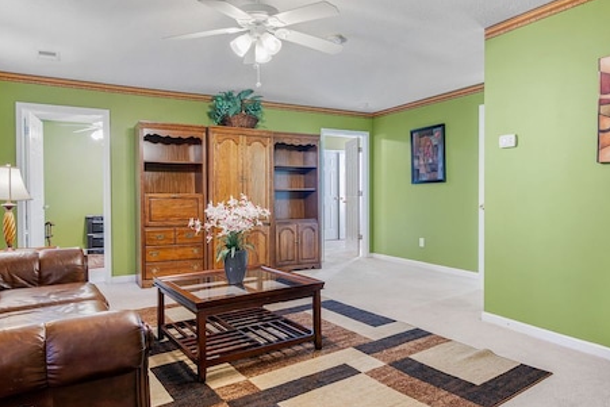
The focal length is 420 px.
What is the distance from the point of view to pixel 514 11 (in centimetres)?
311

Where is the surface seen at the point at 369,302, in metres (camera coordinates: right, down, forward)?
(0.65, 0.99, 4.25)

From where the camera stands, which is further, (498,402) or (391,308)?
(391,308)

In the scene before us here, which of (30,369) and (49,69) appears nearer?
(30,369)

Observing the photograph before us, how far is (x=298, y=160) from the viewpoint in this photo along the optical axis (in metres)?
6.45

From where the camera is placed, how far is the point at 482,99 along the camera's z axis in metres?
5.23

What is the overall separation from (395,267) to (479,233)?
1.41m

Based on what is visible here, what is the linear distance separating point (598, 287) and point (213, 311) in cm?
253

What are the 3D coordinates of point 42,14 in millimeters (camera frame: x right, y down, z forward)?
(-1918, -1383, 3033)

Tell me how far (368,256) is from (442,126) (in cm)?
249

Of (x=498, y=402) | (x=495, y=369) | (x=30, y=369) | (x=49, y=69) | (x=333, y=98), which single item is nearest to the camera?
(x=30, y=369)

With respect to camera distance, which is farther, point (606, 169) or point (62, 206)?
point (62, 206)

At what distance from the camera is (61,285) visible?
116 inches

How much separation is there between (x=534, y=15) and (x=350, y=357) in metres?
2.80

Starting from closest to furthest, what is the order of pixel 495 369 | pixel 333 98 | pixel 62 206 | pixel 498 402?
pixel 498 402 → pixel 495 369 → pixel 333 98 → pixel 62 206

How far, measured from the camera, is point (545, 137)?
10.2 feet

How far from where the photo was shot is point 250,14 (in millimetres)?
2488

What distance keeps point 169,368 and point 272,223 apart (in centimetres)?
320

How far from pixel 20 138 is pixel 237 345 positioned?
369 centimetres

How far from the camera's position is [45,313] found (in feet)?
7.50

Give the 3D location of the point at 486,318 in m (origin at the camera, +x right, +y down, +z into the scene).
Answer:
(1.52, 0.97, 3.56)

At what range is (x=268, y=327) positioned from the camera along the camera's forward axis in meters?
3.24

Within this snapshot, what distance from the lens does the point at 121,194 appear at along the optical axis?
17.0ft
